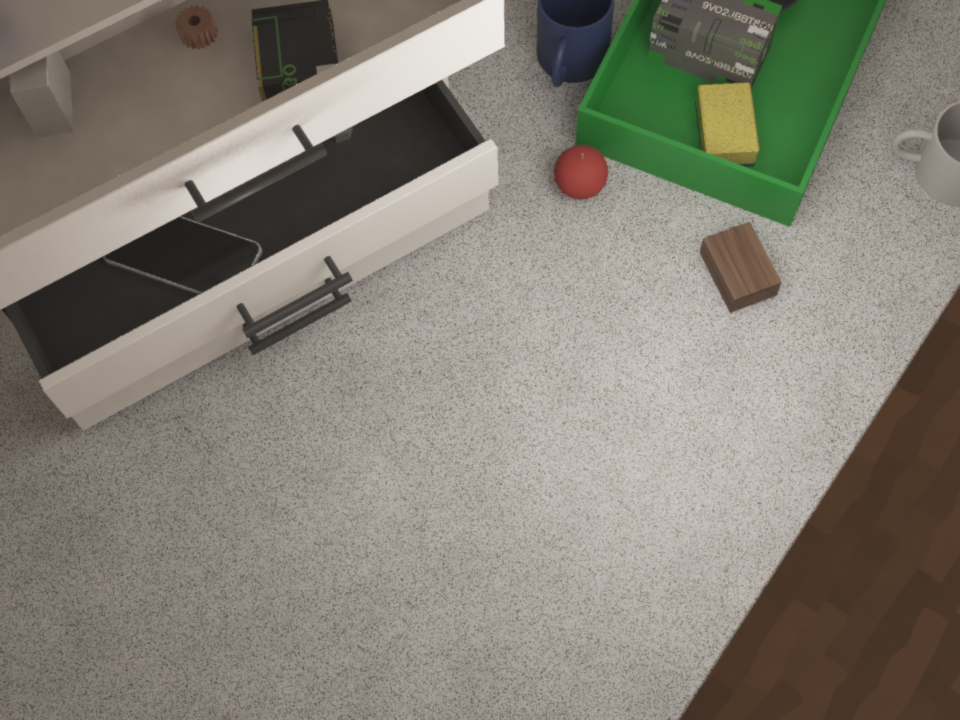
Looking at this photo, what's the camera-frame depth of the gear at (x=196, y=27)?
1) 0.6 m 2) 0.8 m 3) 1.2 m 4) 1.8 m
3
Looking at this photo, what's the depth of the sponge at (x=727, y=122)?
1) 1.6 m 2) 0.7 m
1
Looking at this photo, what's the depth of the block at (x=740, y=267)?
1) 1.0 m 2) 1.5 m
2
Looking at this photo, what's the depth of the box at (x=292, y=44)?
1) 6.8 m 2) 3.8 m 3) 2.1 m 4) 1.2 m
4
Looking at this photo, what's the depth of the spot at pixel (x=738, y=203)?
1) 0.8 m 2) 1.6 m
2
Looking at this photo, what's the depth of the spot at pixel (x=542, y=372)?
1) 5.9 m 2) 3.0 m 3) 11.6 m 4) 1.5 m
4
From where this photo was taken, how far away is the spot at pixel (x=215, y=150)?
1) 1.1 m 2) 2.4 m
1
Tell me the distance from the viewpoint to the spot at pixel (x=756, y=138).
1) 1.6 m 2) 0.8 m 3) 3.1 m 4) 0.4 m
1
